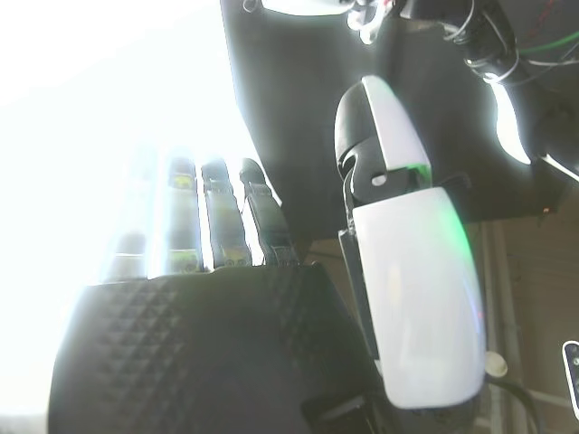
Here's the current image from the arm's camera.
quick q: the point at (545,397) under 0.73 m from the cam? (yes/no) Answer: No.
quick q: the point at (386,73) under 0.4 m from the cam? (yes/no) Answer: No.
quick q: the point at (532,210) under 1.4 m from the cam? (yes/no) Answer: Yes.
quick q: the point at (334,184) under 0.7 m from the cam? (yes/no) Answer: No.
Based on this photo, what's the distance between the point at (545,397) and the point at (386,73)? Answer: The distance from the point at (545,397) to the point at (386,73) is 1.980 m.
